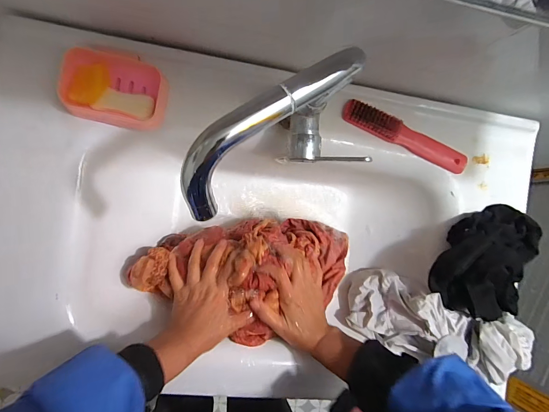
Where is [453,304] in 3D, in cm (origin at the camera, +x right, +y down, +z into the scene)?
(27.3, 15.0, 50.6)

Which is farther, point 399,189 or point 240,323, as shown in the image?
point 399,189

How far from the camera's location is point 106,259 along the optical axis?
44.4cm

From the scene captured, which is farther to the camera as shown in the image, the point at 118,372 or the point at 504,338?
the point at 504,338

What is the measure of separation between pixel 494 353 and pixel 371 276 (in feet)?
0.610

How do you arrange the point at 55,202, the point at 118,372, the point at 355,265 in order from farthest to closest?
the point at 355,265
the point at 55,202
the point at 118,372

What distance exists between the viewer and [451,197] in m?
0.520

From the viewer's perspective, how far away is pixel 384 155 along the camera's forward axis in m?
0.506

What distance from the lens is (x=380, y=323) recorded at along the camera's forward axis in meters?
0.519

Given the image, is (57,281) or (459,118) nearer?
(57,281)

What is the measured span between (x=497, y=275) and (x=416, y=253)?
0.378 ft

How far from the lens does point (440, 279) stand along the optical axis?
0.503 m

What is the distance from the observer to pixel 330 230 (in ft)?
1.793

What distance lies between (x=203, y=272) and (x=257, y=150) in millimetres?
196

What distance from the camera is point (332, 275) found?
0.502 meters

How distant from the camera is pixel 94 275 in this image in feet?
1.401

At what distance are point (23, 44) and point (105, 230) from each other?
0.260m

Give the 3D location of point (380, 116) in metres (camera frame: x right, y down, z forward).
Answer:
(0.154, -0.132, 0.462)

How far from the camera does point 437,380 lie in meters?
0.331

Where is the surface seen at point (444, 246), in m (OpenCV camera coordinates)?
(0.276, 0.065, 0.531)

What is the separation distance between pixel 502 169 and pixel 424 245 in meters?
0.187

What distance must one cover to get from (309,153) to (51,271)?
37.9 centimetres

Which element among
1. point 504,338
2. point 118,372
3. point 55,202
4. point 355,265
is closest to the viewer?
point 118,372
